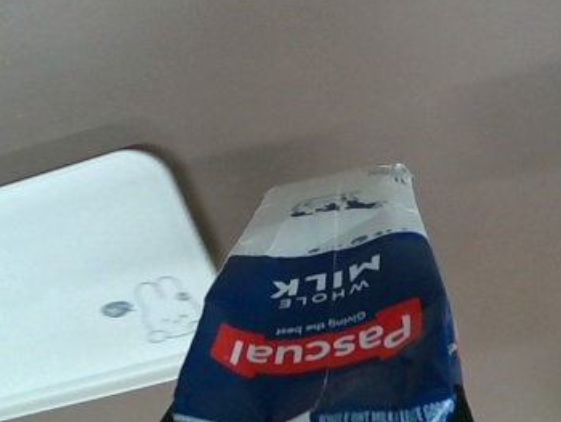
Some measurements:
In camera coordinates, the spot at pixel (x=330, y=315) has a depth of 18 cm.
As the crow flies, the carton located at (x=319, y=328) to the spot at pixel (x=263, y=267) is 5 cm.
Along the camera's viewing axis, the carton located at (x=319, y=328) is 17 cm out.
